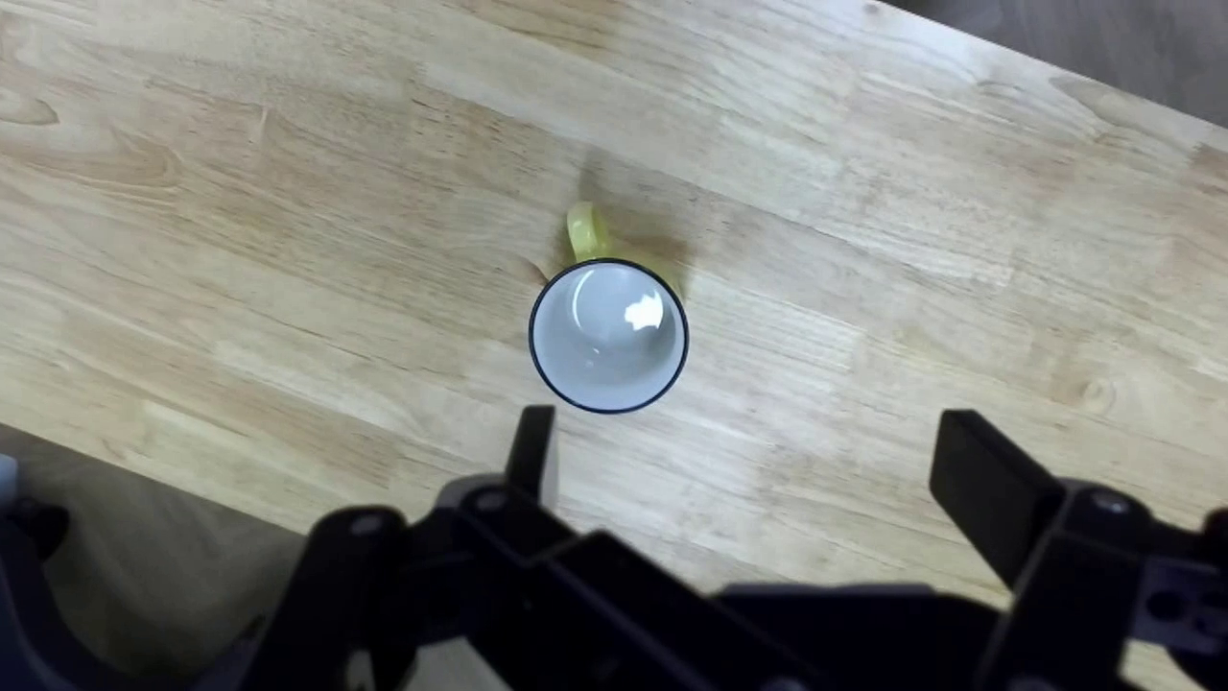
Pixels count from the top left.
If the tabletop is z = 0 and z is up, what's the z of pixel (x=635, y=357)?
Roughly 1.7 centimeters

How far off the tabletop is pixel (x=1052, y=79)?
Roughly 0.0 centimeters

